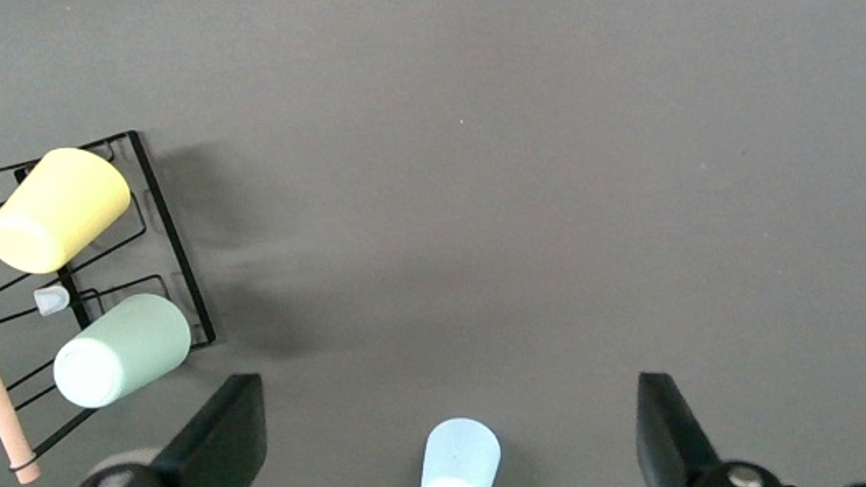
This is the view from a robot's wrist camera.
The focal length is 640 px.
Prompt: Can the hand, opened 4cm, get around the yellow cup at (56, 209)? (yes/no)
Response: no

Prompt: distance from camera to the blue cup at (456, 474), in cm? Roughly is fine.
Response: 57cm

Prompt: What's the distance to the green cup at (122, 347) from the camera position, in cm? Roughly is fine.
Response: 51cm

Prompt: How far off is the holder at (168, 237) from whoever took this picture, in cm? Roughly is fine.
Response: 63cm

